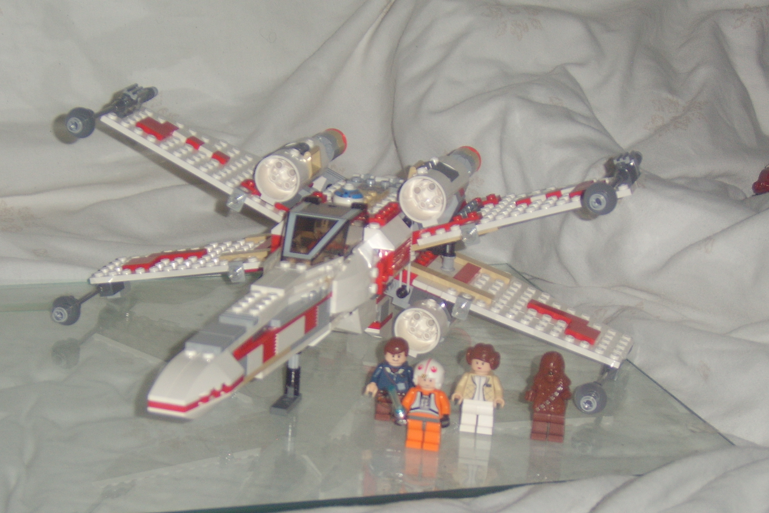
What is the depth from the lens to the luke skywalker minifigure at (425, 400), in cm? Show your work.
Opposite edges: (423, 360), (431, 450)
Actual size across the view ≈ 4.2 cm
Size in the image = √((431 − 423)² + (450 − 360)²) = 90 px
Focal length ≈ 1780 px
Depth = focal length × actual size ÷ size in the image = 1780 × 4.2 ÷ 90 = 83.1 cm
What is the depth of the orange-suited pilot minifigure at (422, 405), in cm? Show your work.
Opposite edges: (423, 360), (431, 451)
Actual size across the view ≈ 4.2 cm
Size in the image = √((431 − 423)² + (451 − 360)²) = 91 px
Depth = focal length × actual size ÷ size in the image = 1780 × 4.2 ÷ 91 = 82.2 cm
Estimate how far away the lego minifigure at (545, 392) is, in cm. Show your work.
Opposite edges: (553, 351), (542, 440)
Actual size across the view ≈ 4.2 cm
Size in the image = √((553 − 542)² + (440 − 351)²) = 90 px
Depth = focal length × actual size ÷ size in the image = 1780 × 4.2 ÷ 90 = 83.1 cm
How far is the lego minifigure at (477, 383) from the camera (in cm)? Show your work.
Opposite edges: (491, 345), (462, 431)
Actual size across the view ≈ 4.3 cm
Size in the image = √((491 − 462)² + (431 − 345)²) = 91 px
Depth = focal length × actual size ÷ size in the image = 1780 × 4.3 ÷ 91 = 84.1 cm
